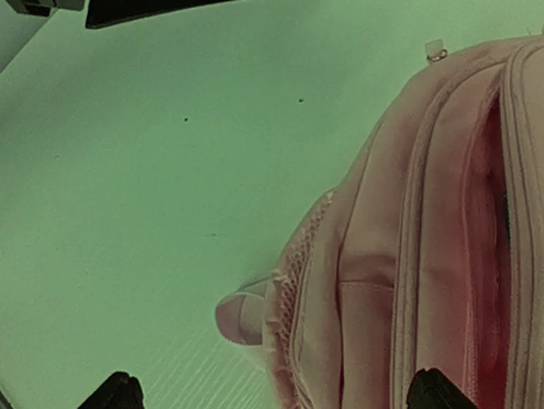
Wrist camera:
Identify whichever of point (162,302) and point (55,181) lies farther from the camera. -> point (55,181)
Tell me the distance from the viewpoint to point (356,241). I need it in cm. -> 19.2
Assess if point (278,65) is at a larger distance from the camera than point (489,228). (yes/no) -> Yes.
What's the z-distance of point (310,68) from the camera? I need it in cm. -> 33.3
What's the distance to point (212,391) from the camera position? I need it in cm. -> 26.1
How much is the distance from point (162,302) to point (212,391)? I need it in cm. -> 6.9
